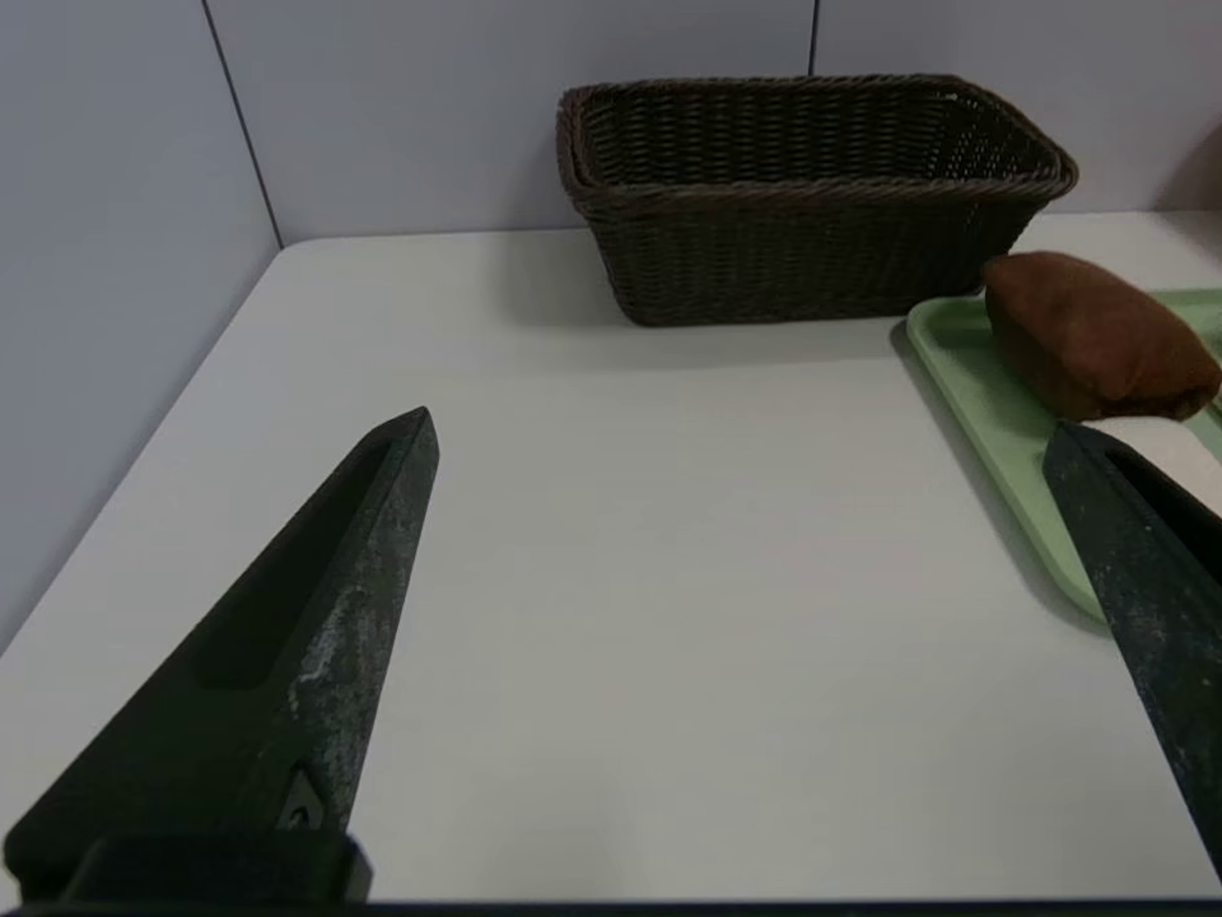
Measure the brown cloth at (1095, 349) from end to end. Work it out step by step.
Physical size ≈ 12.7 cm
Endpoints: (986, 281), (1194, 412)
Size in the image = sqrt((1194 - 986)^2 + (412 - 281)^2) = 246 px
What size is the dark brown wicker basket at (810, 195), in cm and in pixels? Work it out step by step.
Physical size ≈ 26.7 cm
Endpoints: (574, 204), (1064, 193)
Size in the image = sqrt((1064 - 574)^2 + (204 - 193)^2) = 490 px
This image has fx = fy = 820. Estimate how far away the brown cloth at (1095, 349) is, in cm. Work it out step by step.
Distance = focal length * physical size / size in the image = 820 * 12.7 / 246 = 42.3 cm
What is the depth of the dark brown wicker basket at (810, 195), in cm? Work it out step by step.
Distance = focal length * physical size / size in the image = 820 * 26.7 / 490 = 44.7 cm
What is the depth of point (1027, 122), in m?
0.519
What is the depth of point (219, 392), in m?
0.470
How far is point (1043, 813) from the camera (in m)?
0.270
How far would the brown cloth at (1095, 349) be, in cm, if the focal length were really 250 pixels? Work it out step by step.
Distance = focal length * physical size / size in the image = 250 * 12.7 / 246 = 12.9 cm
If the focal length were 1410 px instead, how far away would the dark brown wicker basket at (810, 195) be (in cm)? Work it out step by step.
Distance = focal length * physical size / size in the image = 1410 * 26.7 / 490 = 76.8 cm
